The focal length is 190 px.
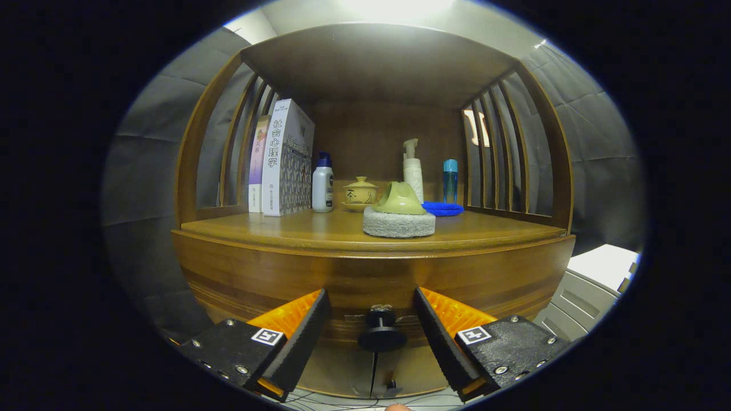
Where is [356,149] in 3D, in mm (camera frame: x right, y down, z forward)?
(-41, -193, 471)

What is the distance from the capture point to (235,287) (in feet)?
0.453

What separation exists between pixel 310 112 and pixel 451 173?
1.425 ft

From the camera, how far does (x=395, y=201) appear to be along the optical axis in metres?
0.175

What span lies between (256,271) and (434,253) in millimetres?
156

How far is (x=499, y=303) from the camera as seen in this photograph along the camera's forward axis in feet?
0.477

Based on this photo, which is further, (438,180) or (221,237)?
(438,180)

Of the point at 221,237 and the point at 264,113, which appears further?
the point at 264,113

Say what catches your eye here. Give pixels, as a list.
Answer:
- table (320,228)

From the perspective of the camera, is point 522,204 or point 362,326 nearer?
point 362,326

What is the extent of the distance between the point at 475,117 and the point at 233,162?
56.9cm

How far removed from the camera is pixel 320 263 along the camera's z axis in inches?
5.42

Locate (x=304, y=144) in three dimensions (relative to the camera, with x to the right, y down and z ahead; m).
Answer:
(-0.145, -0.172, 0.365)

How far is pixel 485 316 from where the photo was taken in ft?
0.266

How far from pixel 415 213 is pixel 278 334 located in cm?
15.2

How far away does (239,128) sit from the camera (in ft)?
0.817

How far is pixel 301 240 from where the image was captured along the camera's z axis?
0.480ft

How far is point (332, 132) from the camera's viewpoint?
46.4 centimetres
